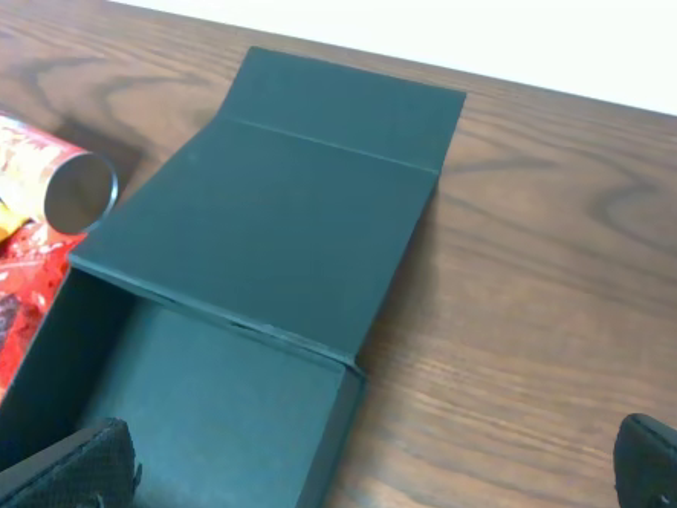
Prompt: How far must the end effector move forward until its tips are level with the container at x=213, y=406? A rough figure will do.
Response: The container at x=213, y=406 is 21 cm ahead.

Prompt: Operator question: is the container at x=213, y=406 to the gripper's left in this view?
Response: Yes.

